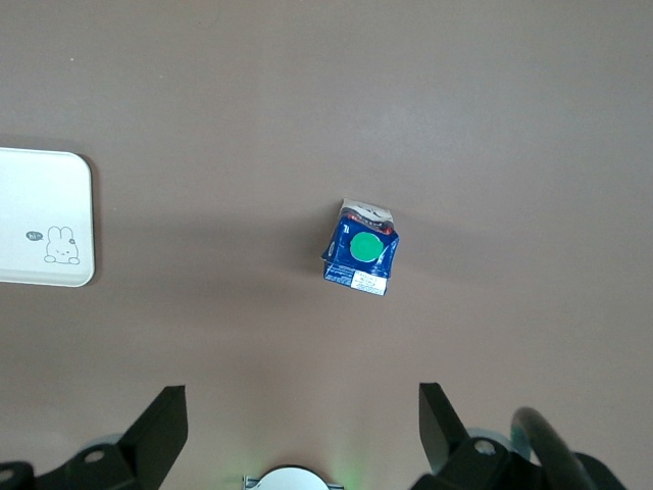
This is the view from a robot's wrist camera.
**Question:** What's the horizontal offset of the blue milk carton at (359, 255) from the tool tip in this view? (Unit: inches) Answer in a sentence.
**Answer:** The left/right gap between the gripper fingers and the blue milk carton at (359, 255) measures 1.9 in to the right.

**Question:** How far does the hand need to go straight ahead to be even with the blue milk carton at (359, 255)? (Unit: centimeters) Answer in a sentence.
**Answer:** The fingertips would draw level with the blue milk carton at (359, 255) after a forward move of 27.3 cm.

